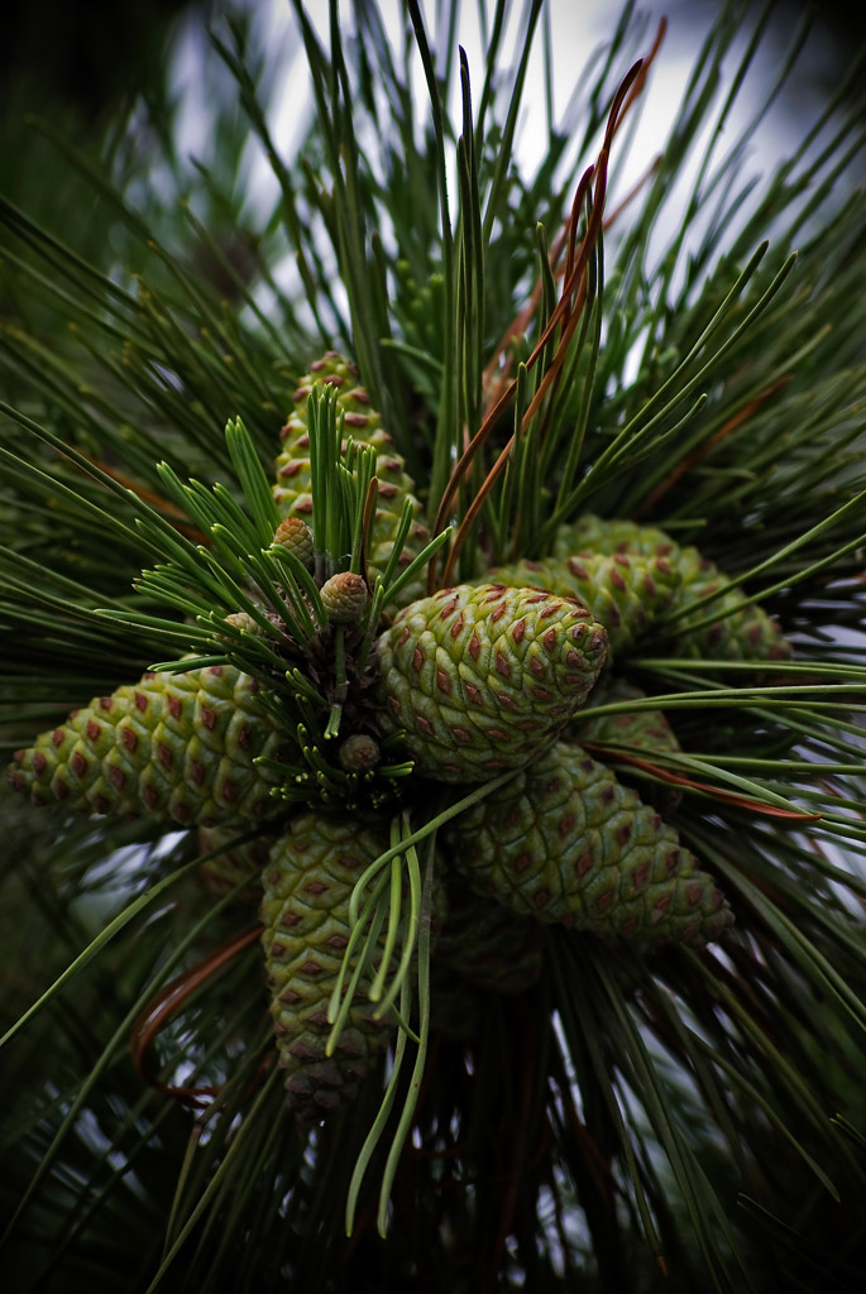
The real-world length of the green pine cone seen at 319,961 comes to approximately 8.8cm.
The real-world width of the cluster of pine cones is close to 22.5cm.
